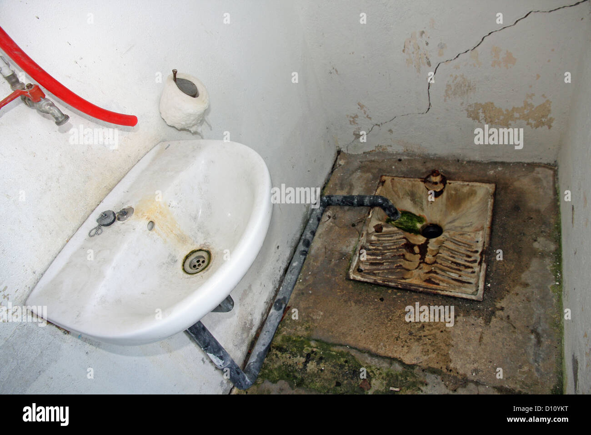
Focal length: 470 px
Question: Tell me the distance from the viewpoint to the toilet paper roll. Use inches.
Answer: 32.9 inches

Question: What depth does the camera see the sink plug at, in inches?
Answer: 29.9 inches

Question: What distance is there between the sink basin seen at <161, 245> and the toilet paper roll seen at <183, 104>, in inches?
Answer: 10.0 inches

